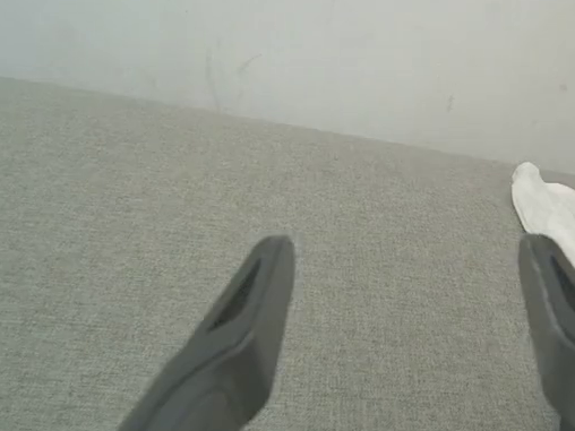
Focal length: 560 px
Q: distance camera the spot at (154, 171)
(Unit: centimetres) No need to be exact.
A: Looks like 37 centimetres.
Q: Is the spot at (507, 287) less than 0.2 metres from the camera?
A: no
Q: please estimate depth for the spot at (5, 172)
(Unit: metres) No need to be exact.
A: The camera is 0.36 metres from the spot at (5, 172).
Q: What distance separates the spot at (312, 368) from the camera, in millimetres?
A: Looks like 247 millimetres.
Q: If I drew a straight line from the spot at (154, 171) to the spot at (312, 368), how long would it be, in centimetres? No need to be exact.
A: Around 18 centimetres, point to point.
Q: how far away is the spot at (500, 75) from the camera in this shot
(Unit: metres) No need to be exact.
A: Somewhere near 0.58 metres.
